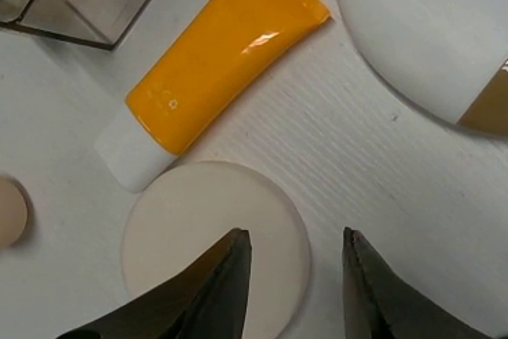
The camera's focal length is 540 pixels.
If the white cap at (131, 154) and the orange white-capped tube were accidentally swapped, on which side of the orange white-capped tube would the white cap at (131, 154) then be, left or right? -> right
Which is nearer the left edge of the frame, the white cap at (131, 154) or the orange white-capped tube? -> the white cap
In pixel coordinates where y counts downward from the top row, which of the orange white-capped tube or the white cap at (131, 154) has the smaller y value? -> the orange white-capped tube
